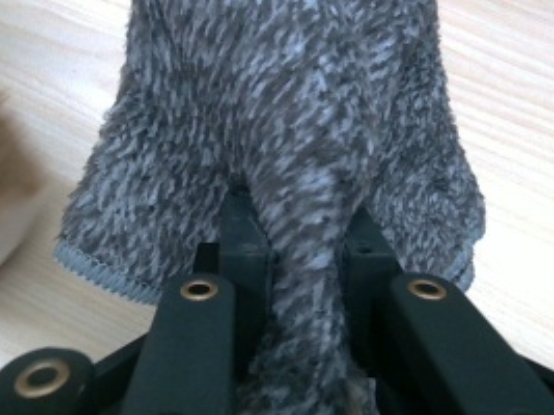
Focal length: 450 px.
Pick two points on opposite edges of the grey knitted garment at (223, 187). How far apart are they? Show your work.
True size ≈ 11.5 cm
Edges: (77, 187), (476, 187)
Size in the image = 476 − 77 = 399 px
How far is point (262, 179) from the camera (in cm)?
8.7
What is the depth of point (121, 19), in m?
0.252
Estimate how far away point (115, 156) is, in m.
0.108
